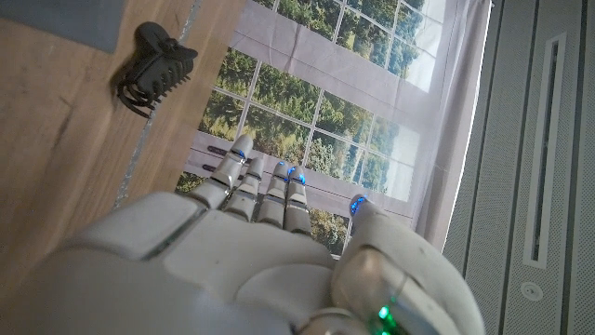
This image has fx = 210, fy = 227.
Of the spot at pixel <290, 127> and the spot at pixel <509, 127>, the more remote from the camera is the spot at pixel <509, 127>.
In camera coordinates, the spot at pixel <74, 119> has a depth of 6.1in.
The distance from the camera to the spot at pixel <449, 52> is 30.8in.
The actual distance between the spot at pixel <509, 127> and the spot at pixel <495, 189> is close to 13.7in.
